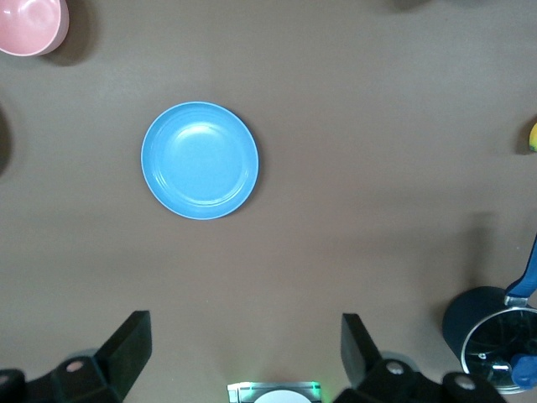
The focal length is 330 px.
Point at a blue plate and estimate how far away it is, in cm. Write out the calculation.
Position in the image: (200, 159)
Endpoints: (141, 160), (258, 160)
Size in the image = 258 - 141 = 117 px
Physical size ≈ 19.9 cm
Distance from the camera = focal length × physical size / size in the image = 330 × 19.9 / 117 = 56.1 cm
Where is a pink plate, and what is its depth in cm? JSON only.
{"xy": [34, 25], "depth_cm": 52.0}
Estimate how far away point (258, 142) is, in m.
0.56
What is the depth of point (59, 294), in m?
0.64
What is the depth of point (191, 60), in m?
0.53
